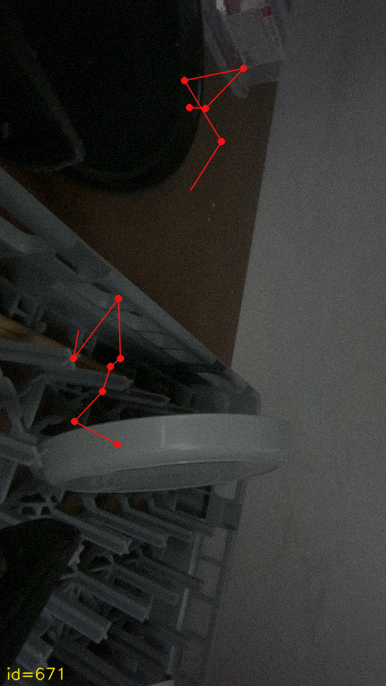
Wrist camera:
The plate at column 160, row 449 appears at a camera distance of 18.8 centimetres.
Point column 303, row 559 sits 52.7 centimetres from the camera.
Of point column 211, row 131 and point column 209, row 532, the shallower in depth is point column 209, row 532.
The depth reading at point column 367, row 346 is 55.7 centimetres.
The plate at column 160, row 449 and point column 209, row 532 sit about 25.6 centimetres from each other.
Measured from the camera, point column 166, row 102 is 41.0 centimetres away.
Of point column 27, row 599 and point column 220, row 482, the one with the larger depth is point column 220, row 482.
